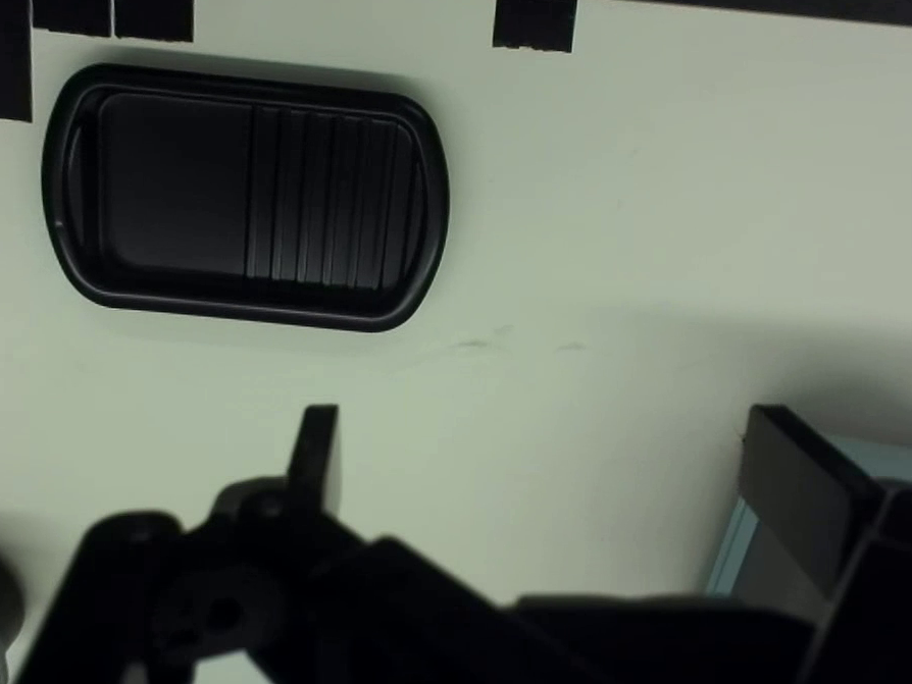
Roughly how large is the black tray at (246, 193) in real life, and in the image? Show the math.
Physical size: about 25.9 cm
Edge pixels: (43, 179), (447, 218)
Size in the image = sqrt((447 - 43)^2 + (218 - 179)^2) = 406 px
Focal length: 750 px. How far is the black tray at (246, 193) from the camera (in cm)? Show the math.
Distance from the camera = focal length * physical size / size in the image = 750 * 25.9 / 406 = 47.8 cm
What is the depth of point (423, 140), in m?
0.47
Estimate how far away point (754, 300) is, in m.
0.52
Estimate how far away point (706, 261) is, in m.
0.51
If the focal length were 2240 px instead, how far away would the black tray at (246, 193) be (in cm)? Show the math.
Distance from the camera = focal length * physical size / size in the image = 2240 * 25.9 / 406 = 142.9 cm
